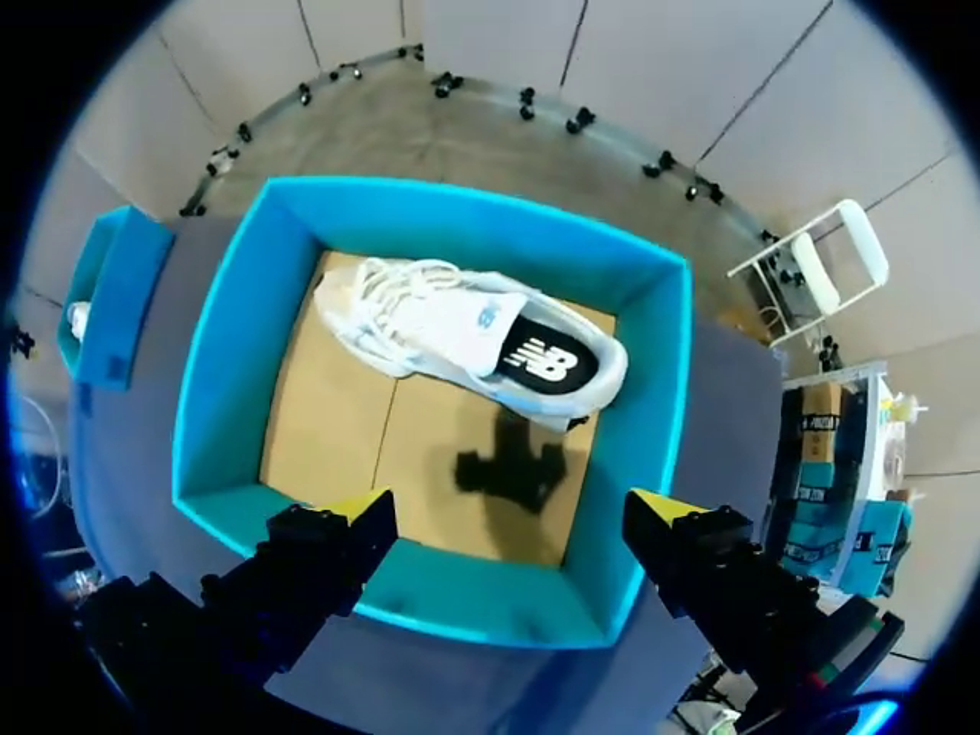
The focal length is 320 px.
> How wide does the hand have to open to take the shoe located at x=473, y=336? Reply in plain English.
For the shoe located at x=473, y=336, the width is 8.2cm.
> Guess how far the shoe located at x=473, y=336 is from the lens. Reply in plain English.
The range from the camera to the shoe located at x=473, y=336 is 20.9cm.
